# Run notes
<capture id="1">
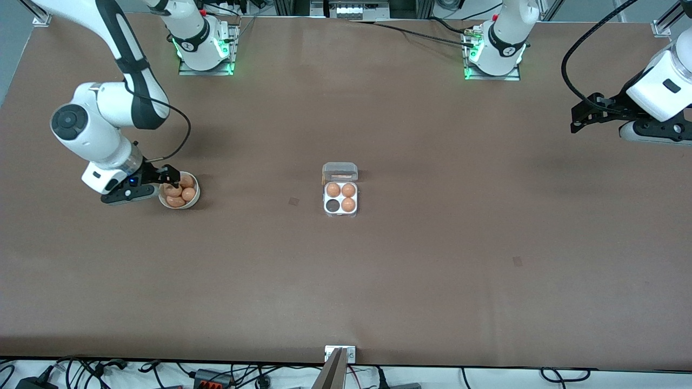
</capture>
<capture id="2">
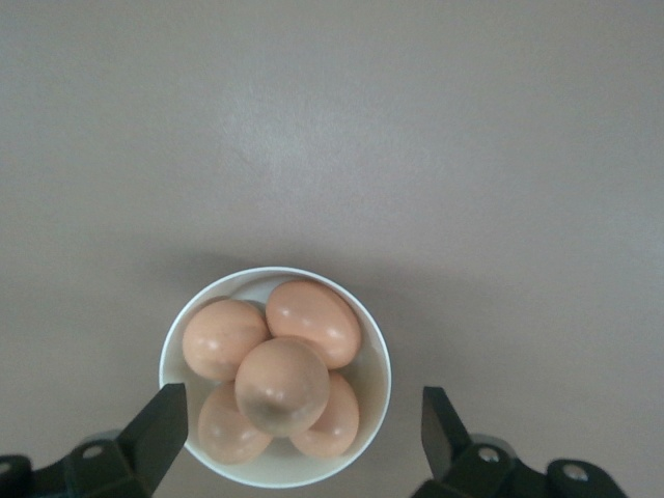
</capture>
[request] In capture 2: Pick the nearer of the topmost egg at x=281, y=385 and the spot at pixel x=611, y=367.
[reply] the topmost egg at x=281, y=385
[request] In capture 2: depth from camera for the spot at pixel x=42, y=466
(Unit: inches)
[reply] approx. 10.0 in
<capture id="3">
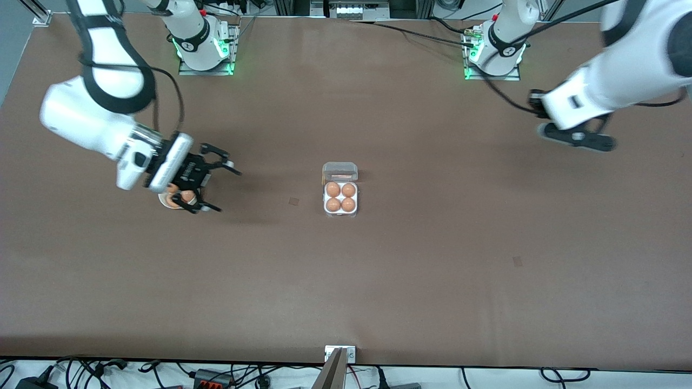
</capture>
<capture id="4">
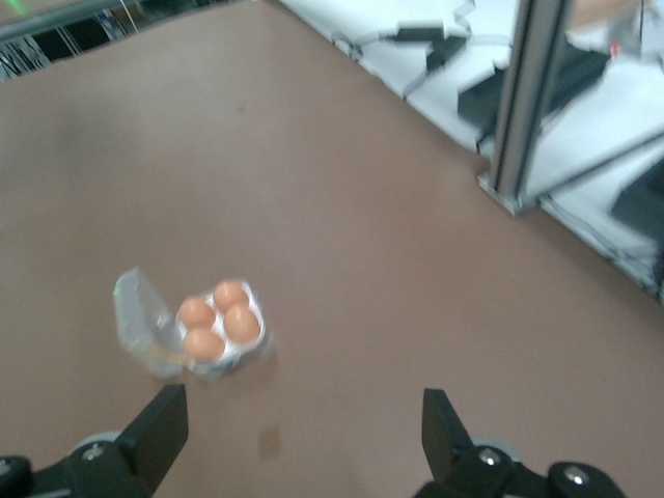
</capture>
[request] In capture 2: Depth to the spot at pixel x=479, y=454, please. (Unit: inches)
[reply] approx. 4.1 in
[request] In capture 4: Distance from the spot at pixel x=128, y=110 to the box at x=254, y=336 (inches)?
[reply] approx. 30.4 in
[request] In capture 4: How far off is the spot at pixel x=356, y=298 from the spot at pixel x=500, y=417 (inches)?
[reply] approx. 8.3 in
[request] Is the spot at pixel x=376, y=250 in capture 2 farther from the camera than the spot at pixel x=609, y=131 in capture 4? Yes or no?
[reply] no
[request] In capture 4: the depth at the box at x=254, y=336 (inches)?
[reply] approx. 18.3 in
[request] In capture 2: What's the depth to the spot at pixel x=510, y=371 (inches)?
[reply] approx. 10.0 in
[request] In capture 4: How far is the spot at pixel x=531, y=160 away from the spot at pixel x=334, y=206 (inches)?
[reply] approx. 11.3 in
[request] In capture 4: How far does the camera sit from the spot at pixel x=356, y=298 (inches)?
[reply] approx. 20.5 in
